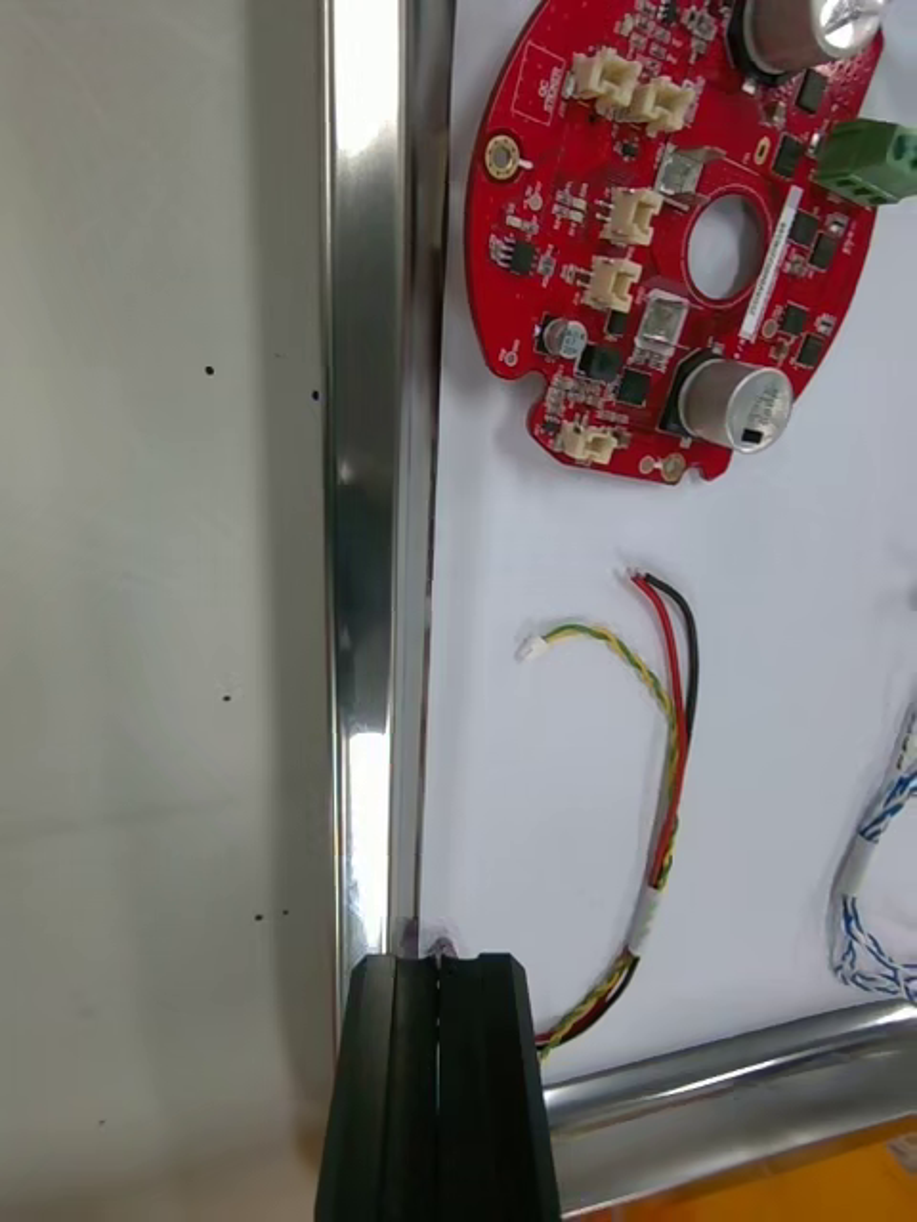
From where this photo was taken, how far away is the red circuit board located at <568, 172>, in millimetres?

approx. 125 mm

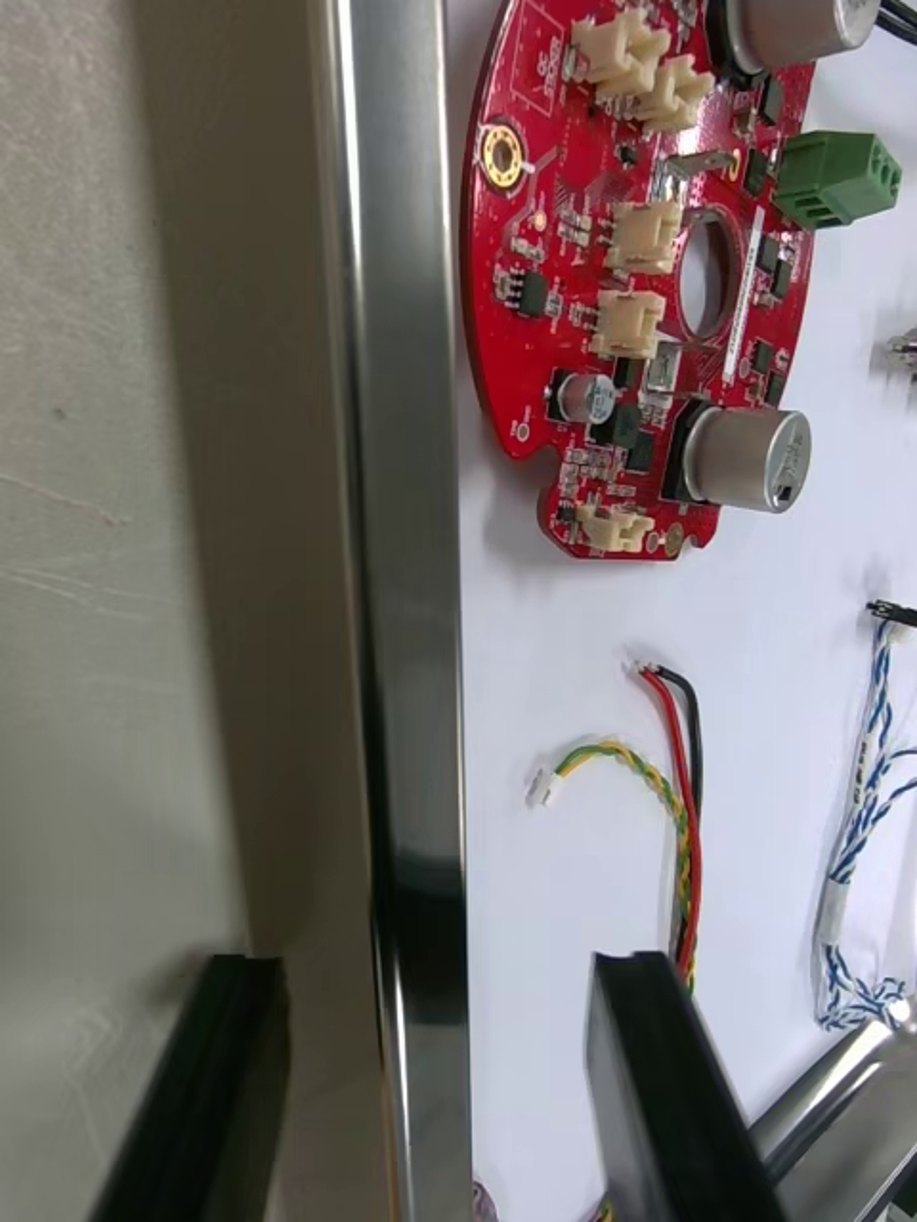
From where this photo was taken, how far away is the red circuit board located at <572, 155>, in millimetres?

approx. 91 mm

